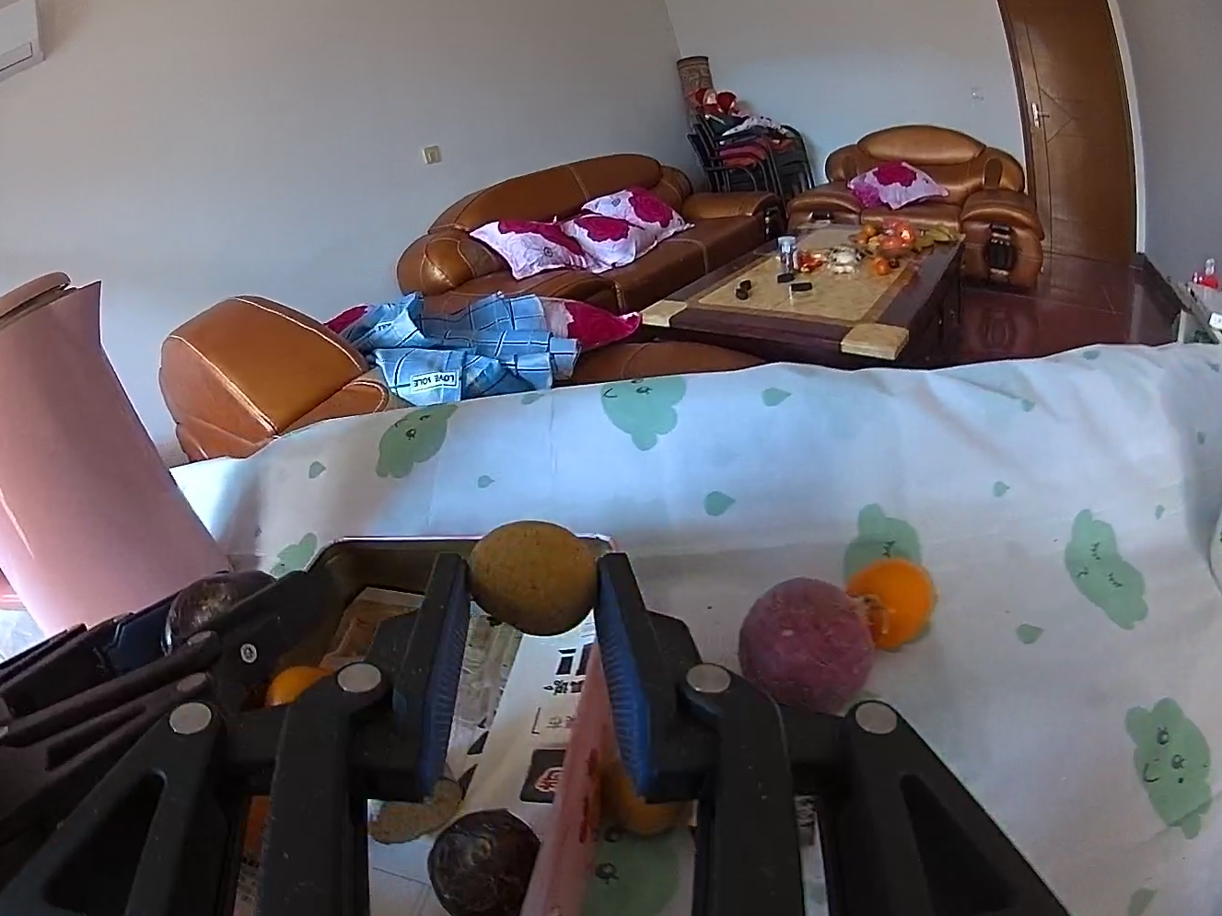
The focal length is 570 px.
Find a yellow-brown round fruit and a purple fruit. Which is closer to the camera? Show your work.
Yellow-brown round fruit: pixel (535, 578), depth ~ 11.0 cm
Purple fruit: pixel (807, 656), depth ~ 15.1 cm
Comparison: 11.0 < 15.1
Answer: yellow-brown round fruit
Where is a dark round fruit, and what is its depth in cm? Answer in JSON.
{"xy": [480, 873], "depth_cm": 12.6}
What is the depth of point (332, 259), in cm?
241.5
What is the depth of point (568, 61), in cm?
306.4
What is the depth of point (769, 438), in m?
0.250
